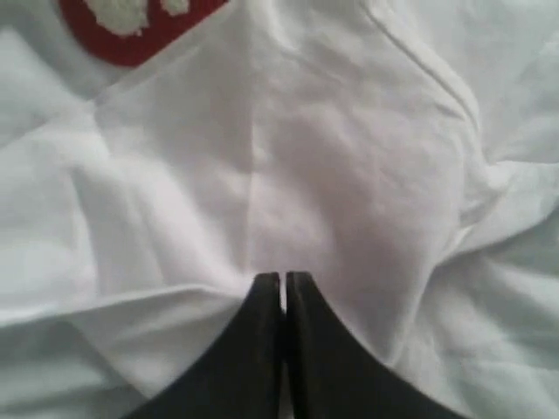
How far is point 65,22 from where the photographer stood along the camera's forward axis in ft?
0.550

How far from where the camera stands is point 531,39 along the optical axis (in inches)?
7.52

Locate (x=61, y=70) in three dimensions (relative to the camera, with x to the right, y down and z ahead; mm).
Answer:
(-84, -47, 168)

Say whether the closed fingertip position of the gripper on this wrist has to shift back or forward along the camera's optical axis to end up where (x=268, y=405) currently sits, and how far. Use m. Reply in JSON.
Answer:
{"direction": "back", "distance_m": 0.058}

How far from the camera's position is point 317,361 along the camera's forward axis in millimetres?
74

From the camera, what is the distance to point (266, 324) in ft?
0.289

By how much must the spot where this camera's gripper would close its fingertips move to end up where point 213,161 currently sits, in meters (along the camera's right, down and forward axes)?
(-0.027, -0.043, 0.047)

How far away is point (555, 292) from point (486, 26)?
114 mm

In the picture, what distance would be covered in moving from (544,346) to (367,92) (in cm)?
12.2

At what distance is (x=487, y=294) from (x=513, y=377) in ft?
0.103

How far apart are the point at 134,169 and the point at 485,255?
143mm

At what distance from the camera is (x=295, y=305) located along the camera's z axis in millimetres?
96

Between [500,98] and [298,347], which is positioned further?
[500,98]

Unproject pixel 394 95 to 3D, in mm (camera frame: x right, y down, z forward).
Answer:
(45, -37, 168)

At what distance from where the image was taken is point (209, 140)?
6.62 inches

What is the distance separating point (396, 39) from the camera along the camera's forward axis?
0.167 metres

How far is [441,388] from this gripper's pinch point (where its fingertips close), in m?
0.085

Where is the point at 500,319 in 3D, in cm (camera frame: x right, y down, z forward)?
(8.7, 5.1, 17.1)

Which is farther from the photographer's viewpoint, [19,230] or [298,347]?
[19,230]

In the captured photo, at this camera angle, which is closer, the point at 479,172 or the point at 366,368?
the point at 366,368

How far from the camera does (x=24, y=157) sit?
15.7cm

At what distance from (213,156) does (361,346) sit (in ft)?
0.345

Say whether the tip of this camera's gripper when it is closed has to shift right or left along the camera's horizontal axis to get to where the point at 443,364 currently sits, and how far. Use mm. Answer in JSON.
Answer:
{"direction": "right", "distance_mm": 61}

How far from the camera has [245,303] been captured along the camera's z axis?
0.318 ft
